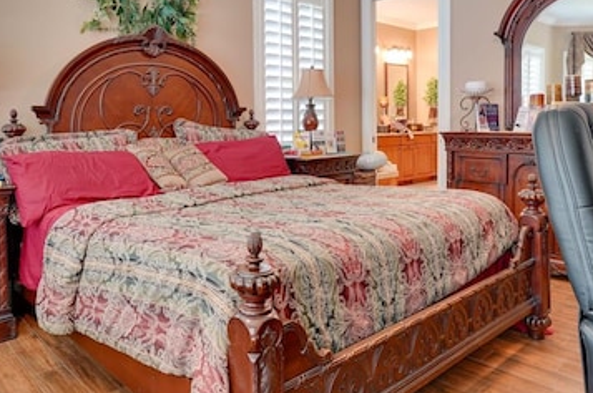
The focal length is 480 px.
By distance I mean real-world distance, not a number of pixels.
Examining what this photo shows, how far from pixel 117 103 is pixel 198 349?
2.38 meters

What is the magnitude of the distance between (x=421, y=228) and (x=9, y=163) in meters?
2.17

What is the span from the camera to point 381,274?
6.18 ft

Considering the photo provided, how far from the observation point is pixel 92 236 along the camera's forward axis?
205cm

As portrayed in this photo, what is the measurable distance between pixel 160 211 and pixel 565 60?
12.2ft

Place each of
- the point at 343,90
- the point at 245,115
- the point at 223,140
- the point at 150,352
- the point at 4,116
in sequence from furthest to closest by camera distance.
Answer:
the point at 343,90 > the point at 245,115 > the point at 223,140 > the point at 4,116 > the point at 150,352

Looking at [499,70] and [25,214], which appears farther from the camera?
[499,70]

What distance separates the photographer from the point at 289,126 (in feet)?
15.6

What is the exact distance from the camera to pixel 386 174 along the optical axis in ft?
20.1

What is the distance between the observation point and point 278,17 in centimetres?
451

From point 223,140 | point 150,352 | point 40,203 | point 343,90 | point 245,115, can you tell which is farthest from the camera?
point 343,90

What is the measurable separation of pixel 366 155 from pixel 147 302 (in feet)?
11.2

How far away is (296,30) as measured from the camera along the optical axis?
468 centimetres

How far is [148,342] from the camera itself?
169 cm

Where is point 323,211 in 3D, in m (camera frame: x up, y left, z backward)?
(-0.06, -0.11, -2.33)

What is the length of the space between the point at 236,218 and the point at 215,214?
5.6 inches

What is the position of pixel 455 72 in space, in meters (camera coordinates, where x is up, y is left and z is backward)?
(1.25, -1.55, -4.80)

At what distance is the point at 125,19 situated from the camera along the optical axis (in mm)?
3353

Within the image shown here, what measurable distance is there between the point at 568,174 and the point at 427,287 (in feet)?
2.69

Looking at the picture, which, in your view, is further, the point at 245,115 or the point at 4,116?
the point at 245,115

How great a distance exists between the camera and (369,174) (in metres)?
4.84

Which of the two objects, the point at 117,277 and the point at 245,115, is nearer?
the point at 117,277

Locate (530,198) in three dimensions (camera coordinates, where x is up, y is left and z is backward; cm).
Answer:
(1, -126, -280)
